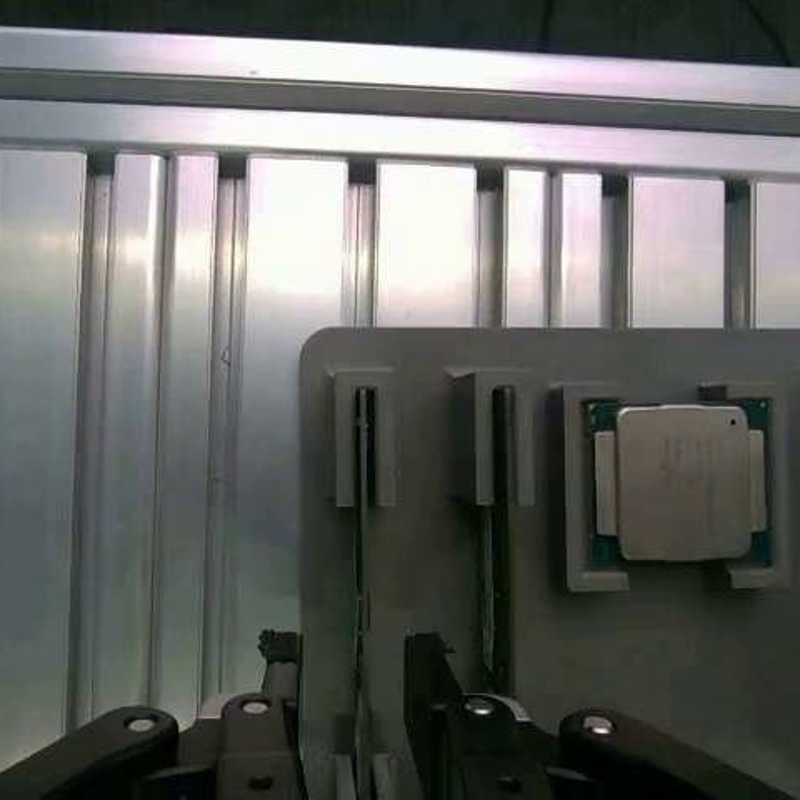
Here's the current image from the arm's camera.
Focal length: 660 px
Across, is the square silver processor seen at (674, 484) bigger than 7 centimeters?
No

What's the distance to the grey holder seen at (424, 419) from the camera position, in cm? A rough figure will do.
Roughly 19 centimeters from the viewpoint.

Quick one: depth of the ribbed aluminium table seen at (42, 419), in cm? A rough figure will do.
Depth: 20 centimeters.

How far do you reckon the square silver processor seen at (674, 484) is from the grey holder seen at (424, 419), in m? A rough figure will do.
That's roughly 0.07 meters.

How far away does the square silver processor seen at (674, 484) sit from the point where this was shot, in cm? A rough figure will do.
It's 18 centimeters away.

